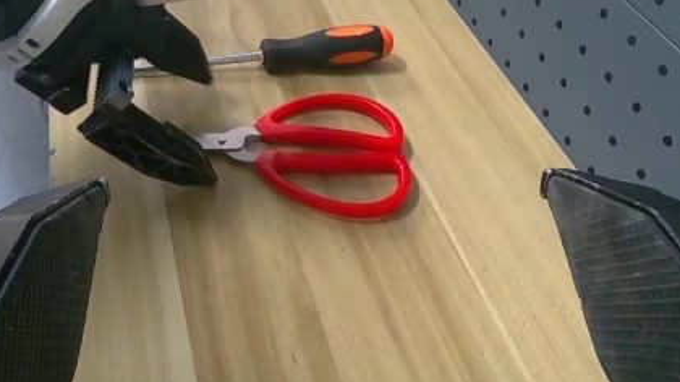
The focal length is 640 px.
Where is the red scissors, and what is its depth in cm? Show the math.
Pixel: (368, 154)
Edge pixels: (230, 155), (403, 155)
Size in pixels = 403 − 230 = 173 px
Physical size ≈ 9.3 cm
Depth = focal length × physical size ÷ size in pixels = 640 × 9.3 ÷ 173 = 34.4 cm
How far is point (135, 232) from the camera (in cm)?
29.7
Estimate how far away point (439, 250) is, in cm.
30.8
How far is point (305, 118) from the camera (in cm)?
36.8
